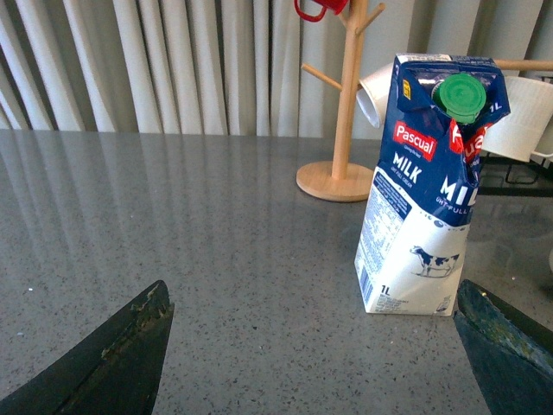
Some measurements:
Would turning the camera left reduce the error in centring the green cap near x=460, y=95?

No.

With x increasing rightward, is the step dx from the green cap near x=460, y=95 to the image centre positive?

No.

